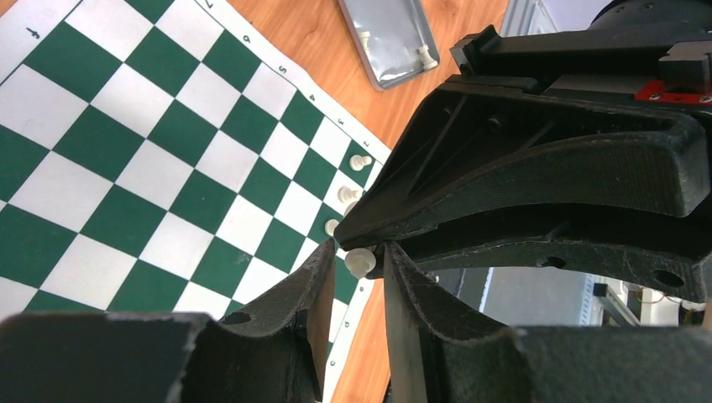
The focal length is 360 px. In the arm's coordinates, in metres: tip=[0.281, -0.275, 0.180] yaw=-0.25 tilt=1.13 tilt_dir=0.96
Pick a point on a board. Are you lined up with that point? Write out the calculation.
Board: pixel (179, 143)
Going straight down, the gripper lands at: (357, 247)
Gap right in the image: about -0.042 m
Gap up in the image: about 0.075 m
Image right, in the arm's axes = (cos(yaw), sin(yaw)) = (cos(-0.25), sin(-0.25)) = (0.969, -0.247)
Image up, in the arm's axes = (-sin(yaw), cos(yaw)) = (0.247, 0.969)
Move = gap right * image right + gap up * image up = -0.042 * (0.969, -0.247) + 0.075 * (0.247, 0.969) = (-0.022, 0.083) m
New position = tip + move = (0.281, -0.275) + (-0.022, 0.083) = (0.259, -0.192) m
Distance to move = sqrt((-0.022)^2 + 0.083^2) = 0.086 m
Lined up (within 0.02 m)? 0.086 >= 0.02, so no
